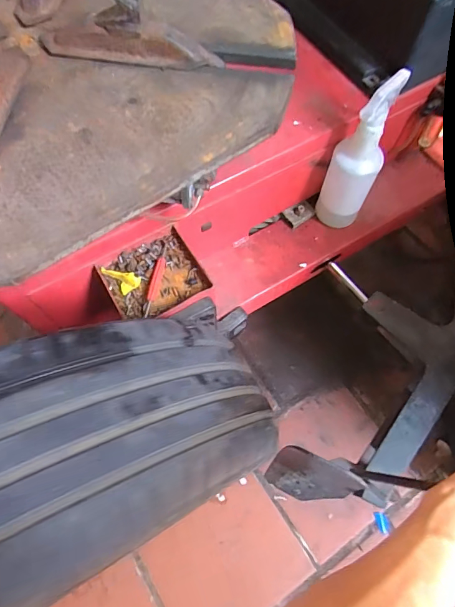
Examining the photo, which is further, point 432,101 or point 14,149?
point 432,101

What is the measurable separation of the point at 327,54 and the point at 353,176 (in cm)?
25.6

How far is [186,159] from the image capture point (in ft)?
1.376

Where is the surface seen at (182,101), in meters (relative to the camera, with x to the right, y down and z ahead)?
(-0.051, -0.229, 0.452)

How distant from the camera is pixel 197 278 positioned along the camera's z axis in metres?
0.621

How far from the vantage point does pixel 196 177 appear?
41.6cm

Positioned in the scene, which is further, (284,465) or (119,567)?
(119,567)

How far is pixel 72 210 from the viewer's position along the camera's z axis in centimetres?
39.0

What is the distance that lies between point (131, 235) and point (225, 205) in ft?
0.564

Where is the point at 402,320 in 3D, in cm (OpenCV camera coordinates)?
(33.8, 3.2, 77.4)

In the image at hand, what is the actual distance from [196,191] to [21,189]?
0.230 metres

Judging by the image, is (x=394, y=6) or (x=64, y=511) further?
(x=394, y=6)

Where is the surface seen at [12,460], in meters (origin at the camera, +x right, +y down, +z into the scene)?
(-0.172, 0.125, 0.319)

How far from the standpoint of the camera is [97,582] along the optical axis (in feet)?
2.768

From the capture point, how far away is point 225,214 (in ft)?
2.295

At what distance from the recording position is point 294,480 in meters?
0.737

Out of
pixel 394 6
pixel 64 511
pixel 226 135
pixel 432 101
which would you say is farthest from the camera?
pixel 432 101

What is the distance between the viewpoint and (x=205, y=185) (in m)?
0.550

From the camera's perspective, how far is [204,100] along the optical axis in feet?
1.498

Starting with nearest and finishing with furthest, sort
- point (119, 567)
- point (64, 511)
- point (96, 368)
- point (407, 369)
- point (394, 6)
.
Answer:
point (64, 511)
point (96, 368)
point (394, 6)
point (119, 567)
point (407, 369)

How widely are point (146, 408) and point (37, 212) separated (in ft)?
0.713

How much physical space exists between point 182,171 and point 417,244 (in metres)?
0.974

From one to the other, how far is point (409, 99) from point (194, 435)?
718mm
